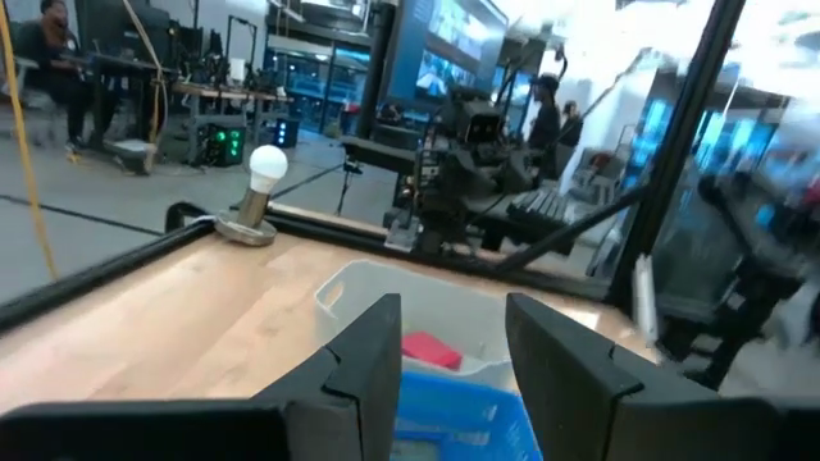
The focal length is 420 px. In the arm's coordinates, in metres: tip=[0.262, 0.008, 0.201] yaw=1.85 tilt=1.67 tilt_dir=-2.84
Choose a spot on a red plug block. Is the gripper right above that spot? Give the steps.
Red plug block: at (423, 346)
Spot straight below the gripper: below the image
Gap right in the image ~ 0.035 m
Gap up in the image ~ 0.292 m
Image right, in the arm's axes = (cos(yaw), sin(yaw)) = (cos(1.85), sin(1.85)) = (-0.276, 0.961)
Image up, in the arm's axes = (-sin(yaw), cos(yaw)) = (-0.961, -0.276)
Move = gap right * image right + gap up * image up = 0.035 * (-0.276, 0.961) + 0.292 * (-0.961, -0.276) = (-0.290, -0.047) m
Goal = tip + move = (0.262, 0.008) + (-0.290, -0.047) = (-0.028, -0.039) m
Length of the move = sqrt((-0.290)**2 + (-0.047)**2) = 0.294 m
Lined up (within 0.02 m)? 0.294 >= 0.02, so no
